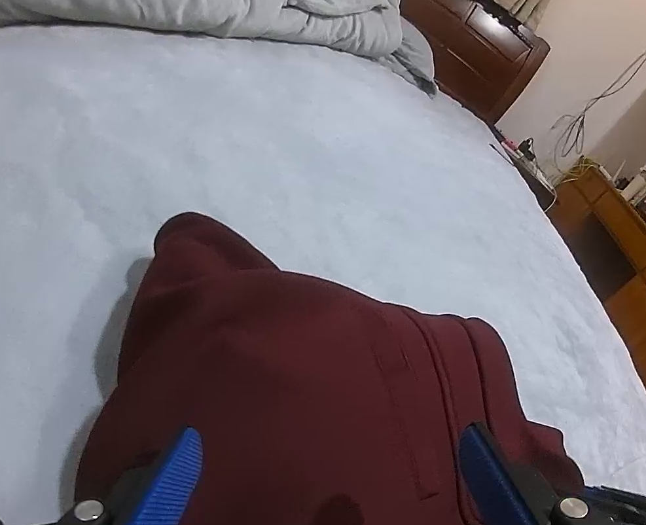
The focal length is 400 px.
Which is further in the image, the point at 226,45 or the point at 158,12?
the point at 226,45

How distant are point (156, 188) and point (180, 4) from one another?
0.47 metres

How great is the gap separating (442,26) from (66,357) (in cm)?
193.4

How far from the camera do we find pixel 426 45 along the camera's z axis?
134.9 centimetres

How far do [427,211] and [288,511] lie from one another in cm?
51.9

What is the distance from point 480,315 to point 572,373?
0.19m

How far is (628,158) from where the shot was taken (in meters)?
1.99

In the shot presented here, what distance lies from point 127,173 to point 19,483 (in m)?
0.24

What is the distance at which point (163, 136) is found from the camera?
0.36m

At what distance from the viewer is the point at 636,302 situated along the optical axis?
4.978 ft

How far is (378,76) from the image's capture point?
1122 mm

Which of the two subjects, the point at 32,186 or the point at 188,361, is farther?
the point at 32,186

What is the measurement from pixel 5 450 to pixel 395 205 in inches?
19.86

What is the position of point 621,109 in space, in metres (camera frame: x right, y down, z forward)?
(1.789, -1.014, 1.828)

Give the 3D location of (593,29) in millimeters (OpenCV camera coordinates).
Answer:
(1448, -1357, 1563)

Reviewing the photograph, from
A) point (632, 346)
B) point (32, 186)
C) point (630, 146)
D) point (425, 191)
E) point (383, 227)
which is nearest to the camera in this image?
point (32, 186)

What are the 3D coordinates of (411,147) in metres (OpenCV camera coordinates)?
(0.177, -0.238, 0.786)

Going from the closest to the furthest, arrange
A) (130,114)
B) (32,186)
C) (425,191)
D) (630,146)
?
1. (32,186)
2. (130,114)
3. (425,191)
4. (630,146)

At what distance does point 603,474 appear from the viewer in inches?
13.90

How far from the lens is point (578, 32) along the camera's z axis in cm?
159.2

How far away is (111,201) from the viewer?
0.862 ft

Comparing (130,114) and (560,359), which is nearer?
(130,114)

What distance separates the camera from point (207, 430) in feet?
0.44
